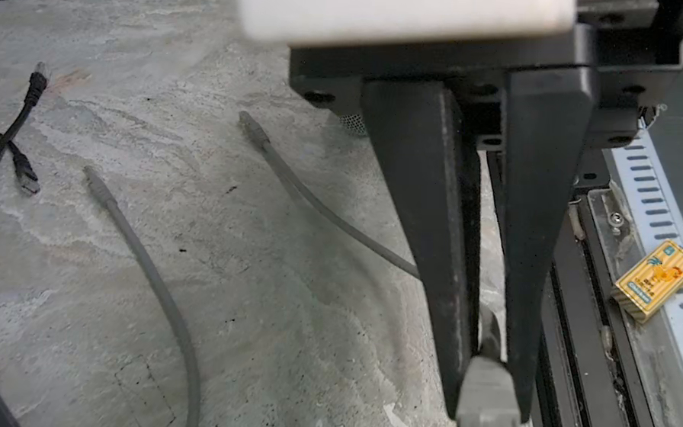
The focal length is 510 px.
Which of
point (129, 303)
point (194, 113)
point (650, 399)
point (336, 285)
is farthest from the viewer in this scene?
point (194, 113)

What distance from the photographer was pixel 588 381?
0.307 m

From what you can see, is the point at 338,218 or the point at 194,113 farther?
the point at 194,113

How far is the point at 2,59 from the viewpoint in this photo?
63.4 centimetres

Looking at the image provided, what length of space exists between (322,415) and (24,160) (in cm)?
35.3

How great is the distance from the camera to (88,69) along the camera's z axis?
60.1 centimetres

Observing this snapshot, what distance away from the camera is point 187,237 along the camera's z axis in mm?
449

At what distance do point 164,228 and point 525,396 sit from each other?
15.03 inches

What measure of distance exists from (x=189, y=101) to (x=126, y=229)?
14.1 cm

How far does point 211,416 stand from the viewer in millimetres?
361

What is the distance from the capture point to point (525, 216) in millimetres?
111

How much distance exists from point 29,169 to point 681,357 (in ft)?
1.771

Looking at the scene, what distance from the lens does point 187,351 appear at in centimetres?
38.8

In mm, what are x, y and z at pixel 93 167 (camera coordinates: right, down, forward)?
(-201, -39, 516)

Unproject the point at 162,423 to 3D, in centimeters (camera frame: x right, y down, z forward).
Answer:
(-10.3, 12.1, 36.6)

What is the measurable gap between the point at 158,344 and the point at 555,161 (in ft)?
1.141

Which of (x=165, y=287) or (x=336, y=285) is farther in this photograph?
(x=165, y=287)

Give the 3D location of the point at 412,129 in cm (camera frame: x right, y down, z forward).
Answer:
(1.7, -1.8, 11.8)

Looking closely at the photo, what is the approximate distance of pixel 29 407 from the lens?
39.6cm

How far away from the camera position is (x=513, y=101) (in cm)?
10.7

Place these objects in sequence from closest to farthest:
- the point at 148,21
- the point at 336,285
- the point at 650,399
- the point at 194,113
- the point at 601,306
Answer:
the point at 650,399
the point at 601,306
the point at 336,285
the point at 194,113
the point at 148,21

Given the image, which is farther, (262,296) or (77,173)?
(77,173)

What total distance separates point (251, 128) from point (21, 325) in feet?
0.690
